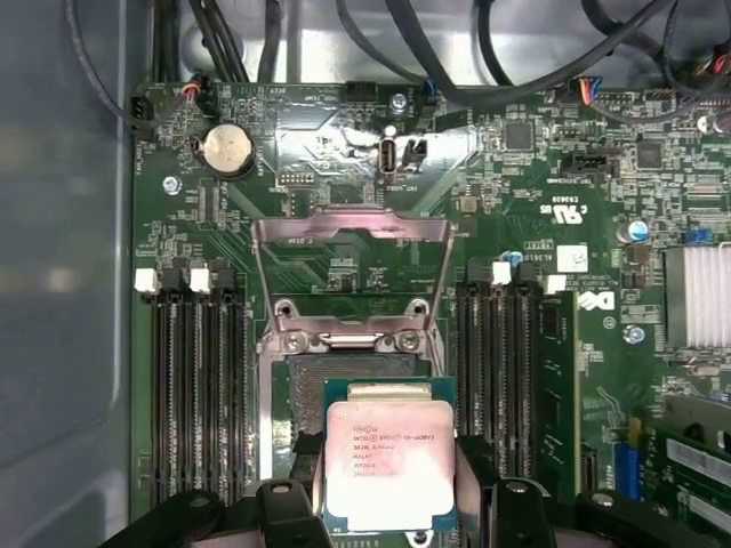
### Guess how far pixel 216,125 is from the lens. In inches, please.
7.3 in

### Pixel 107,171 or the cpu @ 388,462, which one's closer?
the cpu @ 388,462

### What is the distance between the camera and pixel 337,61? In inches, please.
8.2 in

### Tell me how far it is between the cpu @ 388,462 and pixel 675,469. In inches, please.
4.2 in

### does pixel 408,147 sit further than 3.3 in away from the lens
yep

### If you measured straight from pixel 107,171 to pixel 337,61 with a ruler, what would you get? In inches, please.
4.4 in

